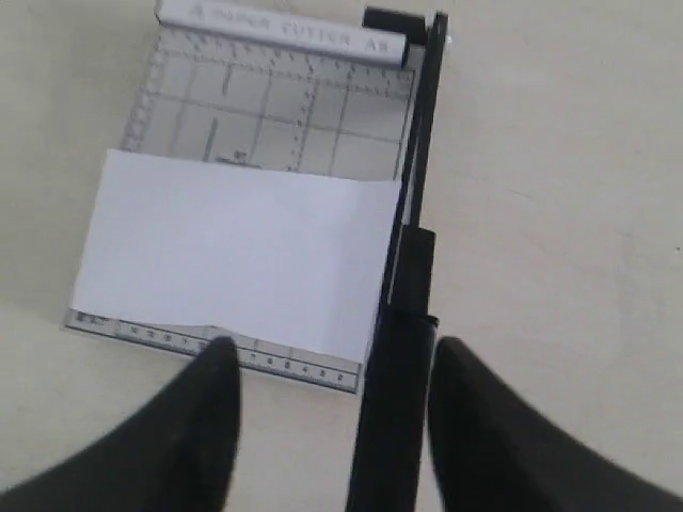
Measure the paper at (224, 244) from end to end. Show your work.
Real size: about 17.7 cm
Endpoints: (91, 221), (382, 273)
Size in the image = sqrt((382 - 91)^2 + (273 - 221)^2) = 296 px
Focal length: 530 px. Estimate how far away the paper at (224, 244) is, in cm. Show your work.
Distance from the camera = focal length * real size / size in the image = 530 * 17.7 / 296 = 31.7 cm
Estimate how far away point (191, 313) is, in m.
0.30
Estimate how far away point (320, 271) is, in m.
0.31
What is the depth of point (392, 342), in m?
0.18
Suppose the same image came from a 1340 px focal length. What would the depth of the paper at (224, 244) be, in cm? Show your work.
Distance from the camera = focal length * real size / size in the image = 1340 * 17.7 / 296 = 80.1 cm
